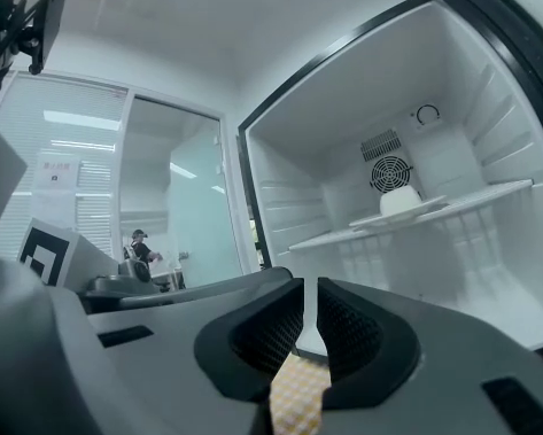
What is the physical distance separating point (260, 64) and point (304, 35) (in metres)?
0.58

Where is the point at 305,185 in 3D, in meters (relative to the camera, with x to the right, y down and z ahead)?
(0.077, -0.073, 0.384)

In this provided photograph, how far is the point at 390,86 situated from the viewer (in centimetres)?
20.1

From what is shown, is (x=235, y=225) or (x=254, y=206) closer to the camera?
(x=254, y=206)

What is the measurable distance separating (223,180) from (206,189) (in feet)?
0.64

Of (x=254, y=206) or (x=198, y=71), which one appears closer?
(x=254, y=206)

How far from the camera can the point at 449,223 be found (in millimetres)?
224

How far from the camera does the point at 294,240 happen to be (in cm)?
32.5

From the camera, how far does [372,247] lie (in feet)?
1.15

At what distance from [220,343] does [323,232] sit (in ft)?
1.17

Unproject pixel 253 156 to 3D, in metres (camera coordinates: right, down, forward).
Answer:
(-0.036, -0.110, 0.309)

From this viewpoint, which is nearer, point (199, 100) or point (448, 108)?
point (448, 108)

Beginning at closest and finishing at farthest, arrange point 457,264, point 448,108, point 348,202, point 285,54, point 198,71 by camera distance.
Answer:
1. point 448,108
2. point 457,264
3. point 348,202
4. point 285,54
5. point 198,71

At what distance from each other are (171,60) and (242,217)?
178.8cm

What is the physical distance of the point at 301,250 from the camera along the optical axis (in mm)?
330

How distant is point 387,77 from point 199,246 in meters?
1.58

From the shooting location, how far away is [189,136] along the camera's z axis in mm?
1512

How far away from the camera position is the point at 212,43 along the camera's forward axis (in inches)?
62.99

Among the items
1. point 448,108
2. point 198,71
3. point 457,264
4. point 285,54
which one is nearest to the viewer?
point 448,108

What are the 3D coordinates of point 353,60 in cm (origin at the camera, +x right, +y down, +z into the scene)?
(10.2, -21.5, 16.2)

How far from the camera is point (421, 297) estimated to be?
0.802 ft

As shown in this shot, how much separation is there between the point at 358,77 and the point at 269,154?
0.21m

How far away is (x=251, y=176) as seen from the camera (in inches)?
12.21
